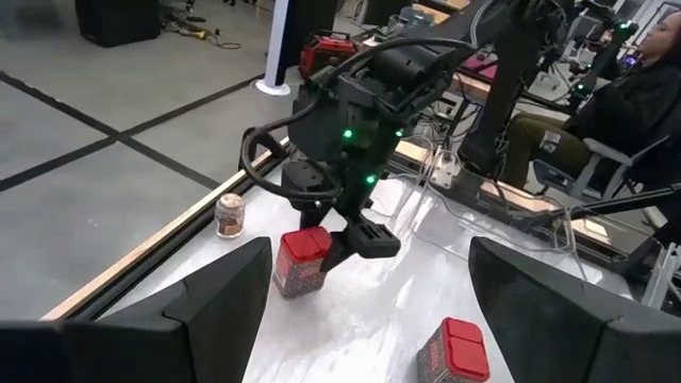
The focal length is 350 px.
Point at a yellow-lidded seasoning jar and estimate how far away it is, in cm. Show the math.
Position in the image: (230, 207)
Edge pixels: (215, 215), (244, 215)
Apparent size = 244 - 215 = 29 px
Real size ≈ 3.9 cm
Depth = focal length × real size / apparent size = 350 × 3.9 / 29 = 47.1 cm
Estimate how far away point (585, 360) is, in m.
0.06
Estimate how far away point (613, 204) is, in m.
0.63
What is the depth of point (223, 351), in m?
0.07
